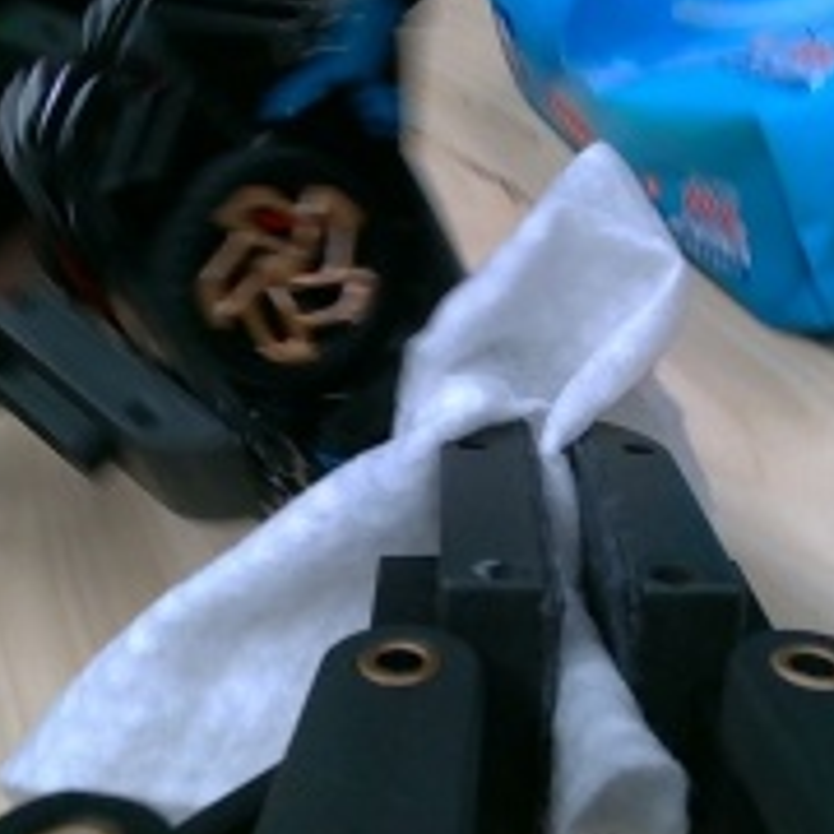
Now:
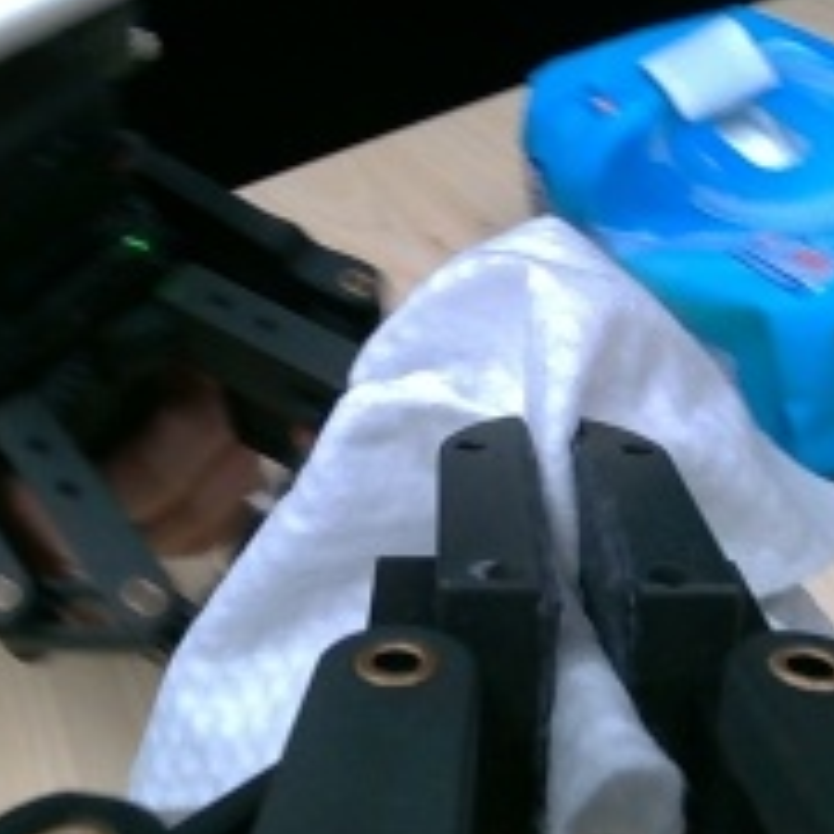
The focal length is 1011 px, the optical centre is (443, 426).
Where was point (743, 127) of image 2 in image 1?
out of view
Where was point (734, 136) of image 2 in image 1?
out of view
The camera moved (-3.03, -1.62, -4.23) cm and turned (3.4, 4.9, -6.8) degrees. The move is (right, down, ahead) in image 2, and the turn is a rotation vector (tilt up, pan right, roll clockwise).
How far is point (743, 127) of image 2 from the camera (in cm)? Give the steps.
In image 1: out of view, so can't triangulate
Depth ≈ 36.2 cm
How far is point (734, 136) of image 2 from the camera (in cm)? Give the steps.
In image 1: out of view, so can't triangulate
Depth ≈ 36.1 cm
